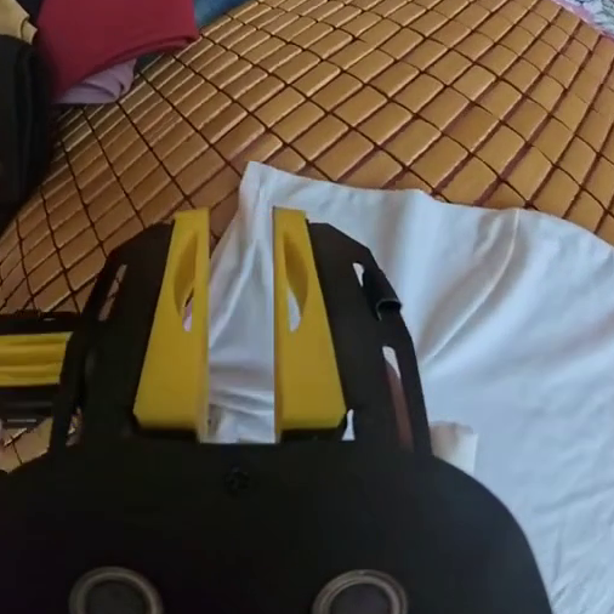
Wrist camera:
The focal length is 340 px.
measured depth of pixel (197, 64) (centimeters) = 24
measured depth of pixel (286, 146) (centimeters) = 21
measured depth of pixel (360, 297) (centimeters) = 9
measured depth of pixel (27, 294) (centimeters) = 22
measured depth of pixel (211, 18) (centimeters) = 25
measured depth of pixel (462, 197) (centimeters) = 18
